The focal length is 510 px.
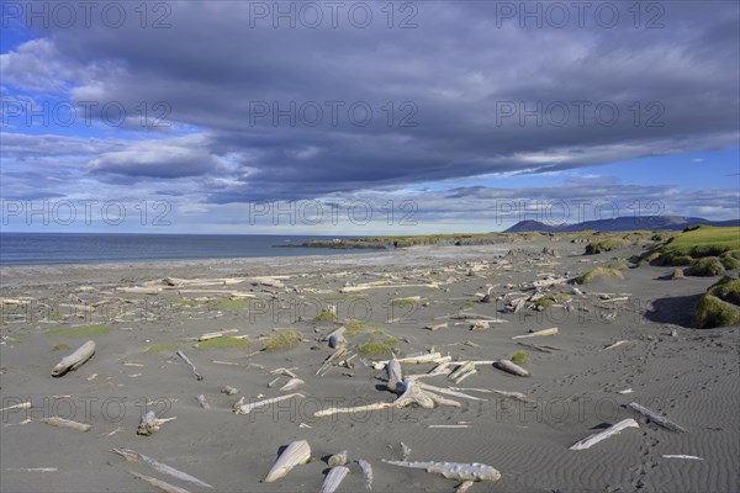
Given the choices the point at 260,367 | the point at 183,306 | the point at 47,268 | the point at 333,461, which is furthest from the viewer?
the point at 47,268

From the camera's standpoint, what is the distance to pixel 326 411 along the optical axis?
336 inches

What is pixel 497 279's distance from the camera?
2825 centimetres

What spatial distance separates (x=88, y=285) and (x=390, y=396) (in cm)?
2592

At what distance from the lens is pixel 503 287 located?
2420cm

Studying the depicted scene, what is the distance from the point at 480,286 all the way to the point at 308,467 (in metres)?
19.8

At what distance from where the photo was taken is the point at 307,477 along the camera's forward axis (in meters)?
6.29

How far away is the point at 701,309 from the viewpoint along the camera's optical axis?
1501 centimetres

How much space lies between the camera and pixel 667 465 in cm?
639

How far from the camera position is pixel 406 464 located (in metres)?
6.50

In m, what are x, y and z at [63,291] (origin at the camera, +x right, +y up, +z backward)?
(-15.60, -2.29, -26.14)

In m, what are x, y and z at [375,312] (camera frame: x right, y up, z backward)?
(0.20, -2.42, -18.86)

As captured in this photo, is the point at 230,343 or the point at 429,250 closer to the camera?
the point at 230,343

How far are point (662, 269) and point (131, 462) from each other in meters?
27.9

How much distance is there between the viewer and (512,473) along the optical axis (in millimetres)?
6312

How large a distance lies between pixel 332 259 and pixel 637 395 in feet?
160

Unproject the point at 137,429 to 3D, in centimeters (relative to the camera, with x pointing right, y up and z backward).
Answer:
(-360, -284, -796)

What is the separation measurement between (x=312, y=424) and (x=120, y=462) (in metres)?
2.73

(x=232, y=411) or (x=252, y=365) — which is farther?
(x=252, y=365)

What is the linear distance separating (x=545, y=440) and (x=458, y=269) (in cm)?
2823

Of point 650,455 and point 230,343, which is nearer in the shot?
point 650,455

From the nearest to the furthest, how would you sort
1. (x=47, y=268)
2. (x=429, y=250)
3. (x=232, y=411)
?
(x=232, y=411) < (x=47, y=268) < (x=429, y=250)

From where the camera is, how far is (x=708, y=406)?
8.50 metres
